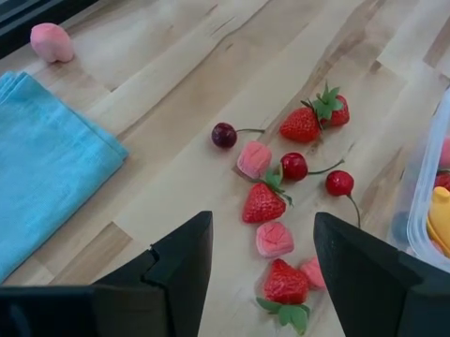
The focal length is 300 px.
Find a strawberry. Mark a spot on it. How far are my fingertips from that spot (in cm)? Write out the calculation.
Where the fingertips would meet: pixel (265, 225), depth ≈ 11.0 cm
Strawberry: pixel (284, 281), depth ≈ 21.8 cm
Forward = object depth − fingertip depth = 21.8 − 11.0 = 10.8 cm
Right of the fingertips ≈ 2.4 cm
Down from the fingertips ≈ 5.9 cm
Straight-line distance = √(forward² + right² + down²) = √(10.8² + 2.4² + 5.9²) = 12.5 cm
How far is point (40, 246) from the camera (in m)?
0.223
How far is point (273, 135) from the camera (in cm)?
29.2
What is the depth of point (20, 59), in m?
0.281
